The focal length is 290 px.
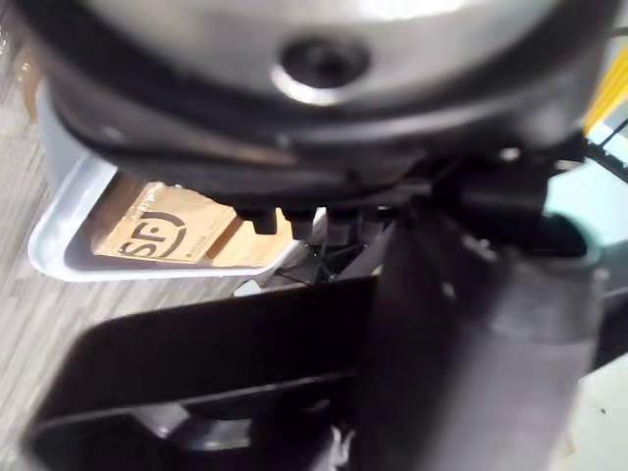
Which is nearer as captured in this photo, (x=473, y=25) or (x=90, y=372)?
(x=473, y=25)

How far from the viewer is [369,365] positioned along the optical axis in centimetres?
7.0

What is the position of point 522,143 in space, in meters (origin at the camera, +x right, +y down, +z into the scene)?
(0.036, -0.020, 0.053)

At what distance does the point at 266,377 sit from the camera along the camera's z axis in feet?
0.264

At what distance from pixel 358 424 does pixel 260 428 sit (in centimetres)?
4.8

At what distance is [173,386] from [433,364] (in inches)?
2.76

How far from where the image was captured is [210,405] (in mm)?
98

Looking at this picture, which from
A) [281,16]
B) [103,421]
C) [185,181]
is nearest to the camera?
[281,16]

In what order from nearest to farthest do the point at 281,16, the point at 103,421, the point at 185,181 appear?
the point at 281,16, the point at 185,181, the point at 103,421

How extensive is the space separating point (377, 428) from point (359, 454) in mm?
13

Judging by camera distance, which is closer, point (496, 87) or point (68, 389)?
point (496, 87)

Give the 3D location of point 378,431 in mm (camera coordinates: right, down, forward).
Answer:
(11, 39, 63)

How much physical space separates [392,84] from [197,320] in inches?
3.16

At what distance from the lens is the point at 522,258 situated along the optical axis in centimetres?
4.4

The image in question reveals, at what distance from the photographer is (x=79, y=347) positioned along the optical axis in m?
0.088

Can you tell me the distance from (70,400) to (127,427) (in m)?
0.026

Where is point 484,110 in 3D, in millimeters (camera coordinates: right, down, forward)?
(26, -23, 48)

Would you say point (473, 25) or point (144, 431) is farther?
point (144, 431)

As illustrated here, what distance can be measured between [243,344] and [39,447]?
0.216 ft

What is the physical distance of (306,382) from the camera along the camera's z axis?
7.9 cm

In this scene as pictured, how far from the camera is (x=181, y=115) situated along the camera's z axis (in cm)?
4.9

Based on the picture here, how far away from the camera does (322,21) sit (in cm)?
4.1

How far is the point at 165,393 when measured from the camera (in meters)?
0.080
